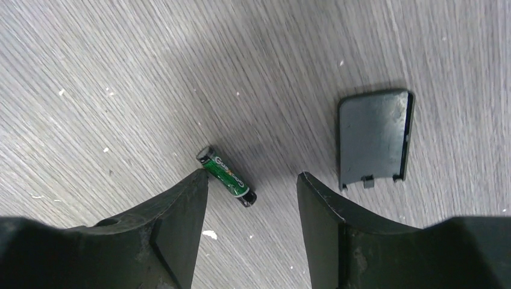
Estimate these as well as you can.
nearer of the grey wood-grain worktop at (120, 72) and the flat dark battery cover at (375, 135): grey wood-grain worktop
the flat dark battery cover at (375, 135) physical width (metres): 0.04
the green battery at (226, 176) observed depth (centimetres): 15
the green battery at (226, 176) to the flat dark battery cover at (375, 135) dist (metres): 0.09
